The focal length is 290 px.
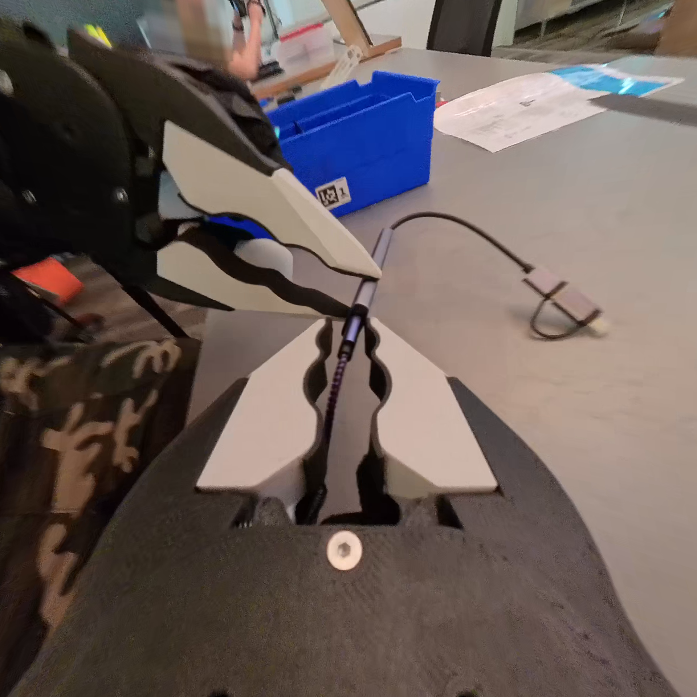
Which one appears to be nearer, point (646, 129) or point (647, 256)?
point (647, 256)

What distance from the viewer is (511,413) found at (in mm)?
176

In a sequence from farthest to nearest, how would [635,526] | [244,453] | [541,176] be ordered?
[541,176] → [635,526] → [244,453]

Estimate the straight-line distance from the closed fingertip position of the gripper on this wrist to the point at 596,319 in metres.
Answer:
0.169

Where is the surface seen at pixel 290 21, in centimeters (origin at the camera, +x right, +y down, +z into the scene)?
(-70.5, -401.2, 358.5)

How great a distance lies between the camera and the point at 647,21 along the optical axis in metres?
2.466

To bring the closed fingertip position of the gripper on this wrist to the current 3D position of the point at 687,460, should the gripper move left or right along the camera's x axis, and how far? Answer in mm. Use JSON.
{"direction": "right", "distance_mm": 163}

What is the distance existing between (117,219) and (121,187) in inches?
0.60

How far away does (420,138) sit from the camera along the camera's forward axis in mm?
344

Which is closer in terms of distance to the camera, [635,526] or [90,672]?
[90,672]

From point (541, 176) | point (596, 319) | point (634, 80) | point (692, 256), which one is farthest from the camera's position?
point (634, 80)

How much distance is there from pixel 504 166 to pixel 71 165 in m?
0.434

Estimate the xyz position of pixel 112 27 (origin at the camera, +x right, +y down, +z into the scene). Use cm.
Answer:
(-188.9, -257.2, 234.2)

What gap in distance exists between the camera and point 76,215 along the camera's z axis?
128 millimetres

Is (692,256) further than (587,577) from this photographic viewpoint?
Yes

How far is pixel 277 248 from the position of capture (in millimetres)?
174

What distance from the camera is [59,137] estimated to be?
11.0 cm

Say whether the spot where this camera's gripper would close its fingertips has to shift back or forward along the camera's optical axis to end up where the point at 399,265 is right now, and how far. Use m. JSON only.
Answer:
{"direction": "forward", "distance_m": 0.144}

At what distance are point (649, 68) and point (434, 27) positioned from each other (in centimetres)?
130.9

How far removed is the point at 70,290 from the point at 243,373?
268.4 cm

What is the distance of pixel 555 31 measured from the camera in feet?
11.604

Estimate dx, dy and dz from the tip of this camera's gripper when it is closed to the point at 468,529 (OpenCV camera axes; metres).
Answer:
(0.022, 0.049, -0.097)

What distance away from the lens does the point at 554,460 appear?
0.155m

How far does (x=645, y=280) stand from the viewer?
212 millimetres

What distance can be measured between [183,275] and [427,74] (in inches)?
43.05

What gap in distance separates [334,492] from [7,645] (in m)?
0.253

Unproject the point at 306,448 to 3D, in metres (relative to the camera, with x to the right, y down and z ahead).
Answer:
(-0.010, 0.024, 0.071)
